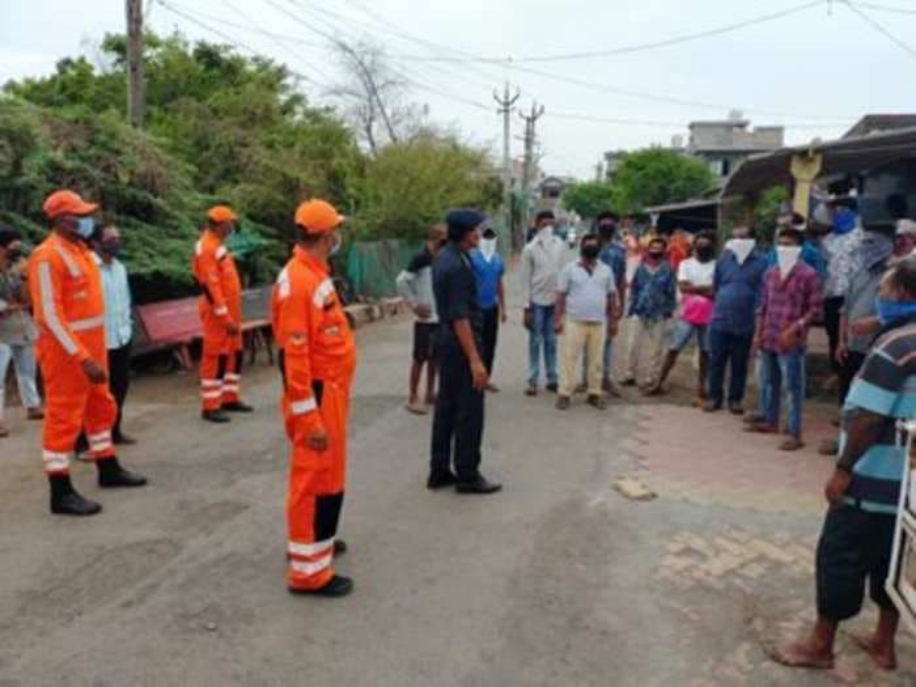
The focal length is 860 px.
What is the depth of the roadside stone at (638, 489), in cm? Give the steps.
Edges: (614, 483), (657, 497)
True size ≈ 30.3 cm
Apparent size = √((657 − 614)² + (497 − 483)²) = 45 px
Distance from the camera = focal length × true size ÷ apparent size = 860 × 30.3 ÷ 45 = 579.1 cm
